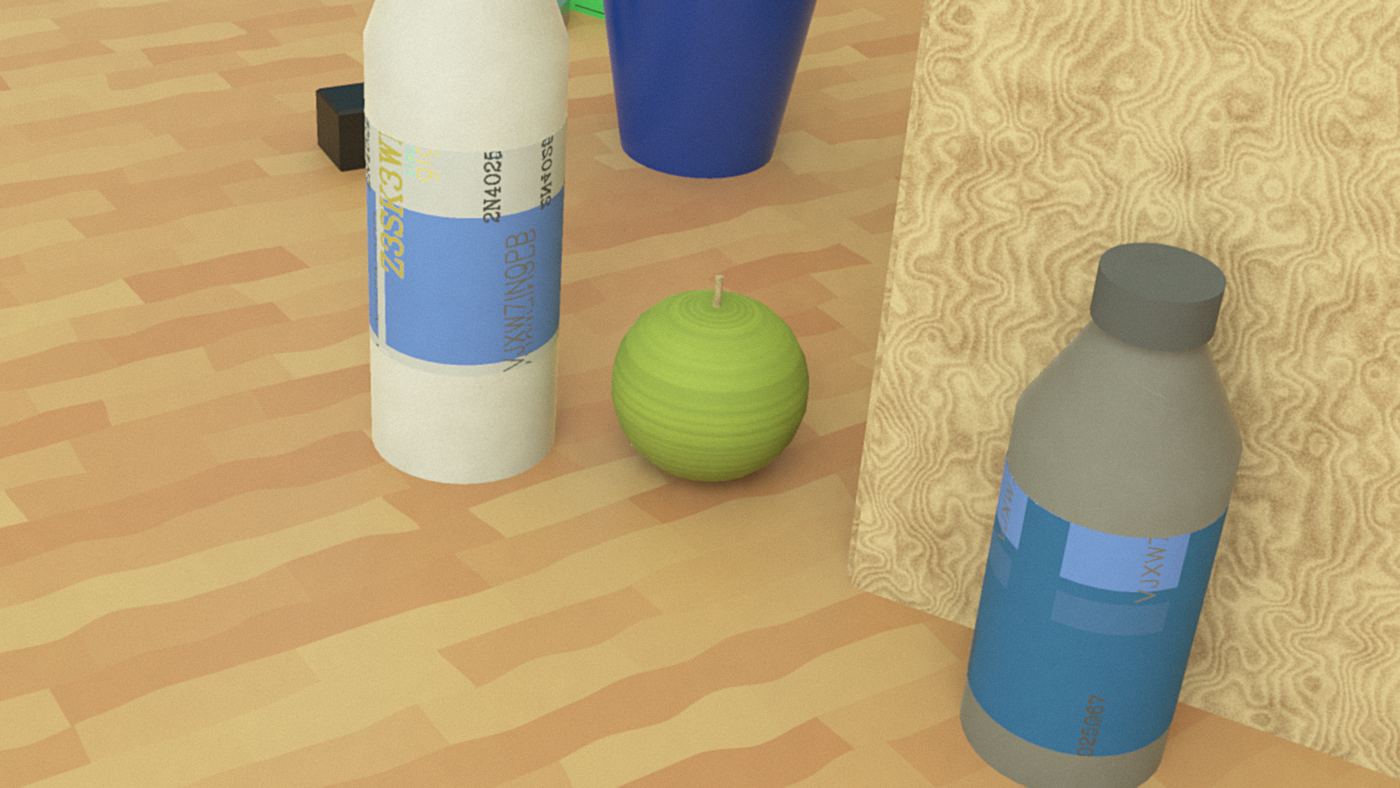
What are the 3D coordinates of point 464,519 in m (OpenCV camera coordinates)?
(-0.073, 0.039, 0.599)

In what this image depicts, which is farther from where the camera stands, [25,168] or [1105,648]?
[25,168]

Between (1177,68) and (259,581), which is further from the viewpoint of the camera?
(259,581)

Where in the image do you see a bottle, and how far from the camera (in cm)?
(1105, 533), 46.8 cm

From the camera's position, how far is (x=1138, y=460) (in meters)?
0.460

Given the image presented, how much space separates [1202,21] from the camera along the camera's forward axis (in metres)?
0.459

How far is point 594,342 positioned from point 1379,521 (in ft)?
0.970

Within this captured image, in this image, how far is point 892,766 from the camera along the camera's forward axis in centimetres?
51.8

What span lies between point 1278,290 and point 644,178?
379 millimetres

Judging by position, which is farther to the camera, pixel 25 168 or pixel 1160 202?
pixel 25 168

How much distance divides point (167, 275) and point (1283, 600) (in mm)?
415

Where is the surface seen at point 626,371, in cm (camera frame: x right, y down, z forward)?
(-2.3, -0.7, 60.4)

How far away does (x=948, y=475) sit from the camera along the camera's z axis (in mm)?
550

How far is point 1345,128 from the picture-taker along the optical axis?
45.5 cm

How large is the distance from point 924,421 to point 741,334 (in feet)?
0.250

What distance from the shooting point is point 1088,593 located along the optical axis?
0.478 metres

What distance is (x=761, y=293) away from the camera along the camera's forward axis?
736 millimetres

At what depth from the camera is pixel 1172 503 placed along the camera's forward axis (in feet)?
1.519
